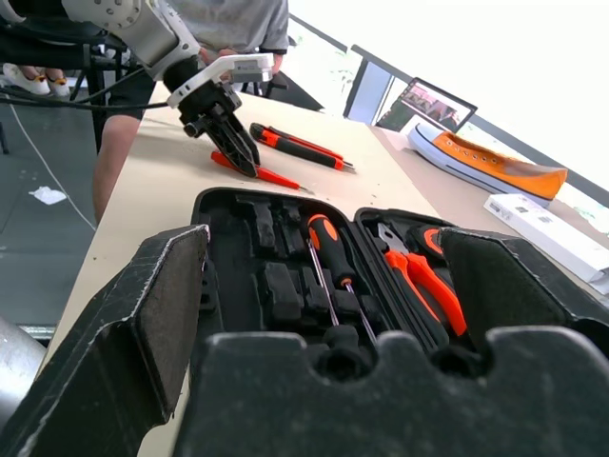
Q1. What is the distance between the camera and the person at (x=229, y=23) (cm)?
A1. approx. 105.5 centimetres

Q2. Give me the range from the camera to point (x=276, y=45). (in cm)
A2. approx. 113.3 centimetres

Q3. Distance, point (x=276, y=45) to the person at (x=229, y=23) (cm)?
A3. approx. 15.2 centimetres

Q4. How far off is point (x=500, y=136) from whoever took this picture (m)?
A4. approx. 0.937 metres

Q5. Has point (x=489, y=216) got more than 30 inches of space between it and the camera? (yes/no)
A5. no

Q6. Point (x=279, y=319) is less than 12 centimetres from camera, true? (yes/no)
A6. no

